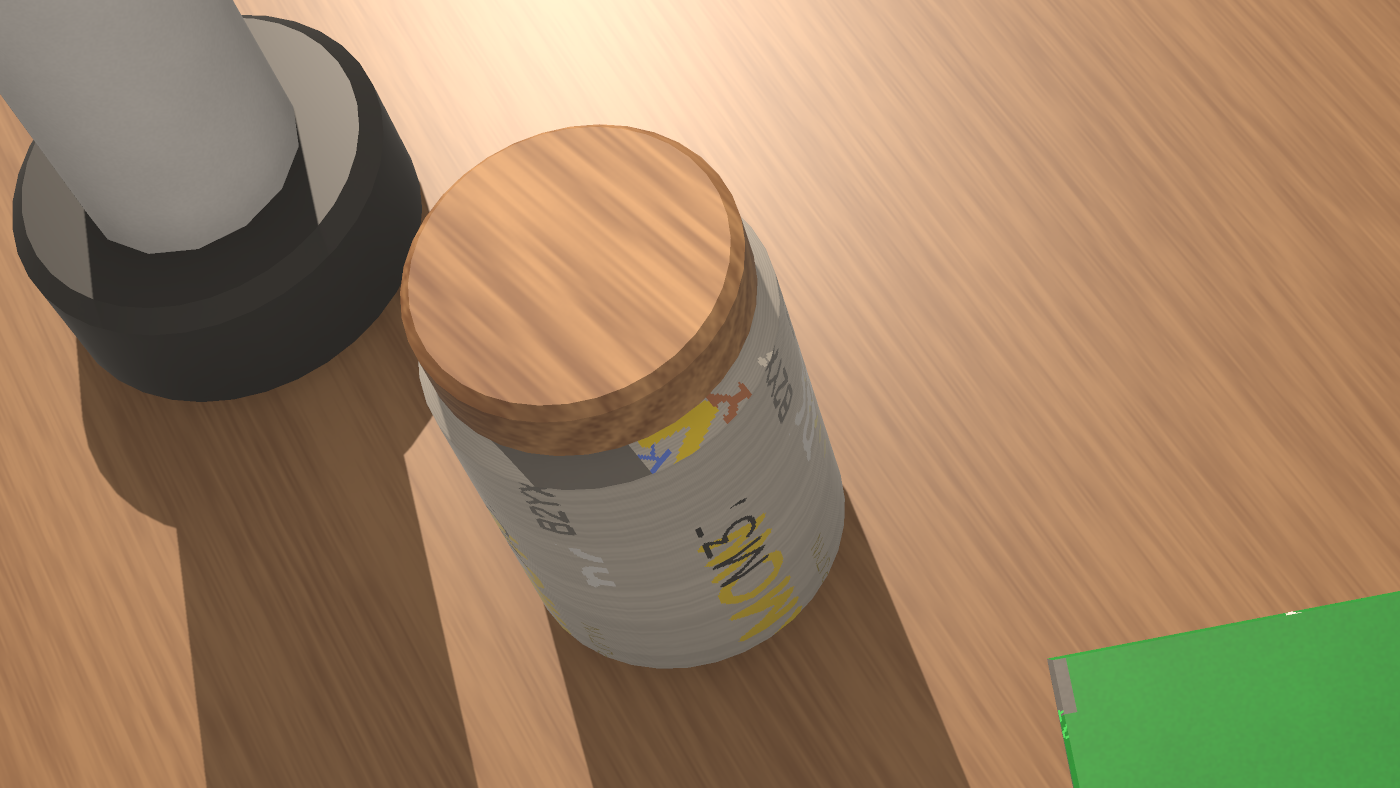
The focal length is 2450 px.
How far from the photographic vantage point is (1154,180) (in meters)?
0.503

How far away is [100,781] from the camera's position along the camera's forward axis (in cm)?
48.2

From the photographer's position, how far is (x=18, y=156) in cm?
57.1

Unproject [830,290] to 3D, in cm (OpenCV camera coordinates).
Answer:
(2.7, -2.1, 50.6)

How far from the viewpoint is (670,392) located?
0.390m

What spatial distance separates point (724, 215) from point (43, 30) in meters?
0.134

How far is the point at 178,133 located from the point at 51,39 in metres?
0.037

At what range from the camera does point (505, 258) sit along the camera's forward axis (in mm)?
404

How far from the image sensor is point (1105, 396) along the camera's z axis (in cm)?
48.0

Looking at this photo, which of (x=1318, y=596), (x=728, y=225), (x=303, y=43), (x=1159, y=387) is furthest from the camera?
(x=303, y=43)

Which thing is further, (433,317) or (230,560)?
(230,560)

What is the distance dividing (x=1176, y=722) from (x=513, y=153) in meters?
0.147

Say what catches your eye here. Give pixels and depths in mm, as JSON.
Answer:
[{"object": "jar", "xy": [626, 393], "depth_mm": 387}]

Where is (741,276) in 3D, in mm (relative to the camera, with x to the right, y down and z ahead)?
(7, -19, 395)

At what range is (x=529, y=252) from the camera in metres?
0.404

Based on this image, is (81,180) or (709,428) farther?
(81,180)

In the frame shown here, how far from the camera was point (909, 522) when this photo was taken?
1.557 ft

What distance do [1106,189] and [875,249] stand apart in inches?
1.93
